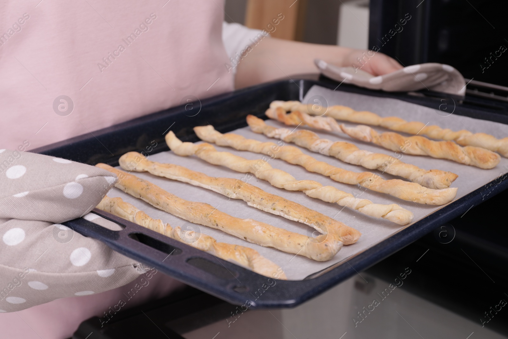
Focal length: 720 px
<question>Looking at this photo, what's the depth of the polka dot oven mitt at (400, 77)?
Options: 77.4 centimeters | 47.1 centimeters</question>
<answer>77.4 centimeters</answer>
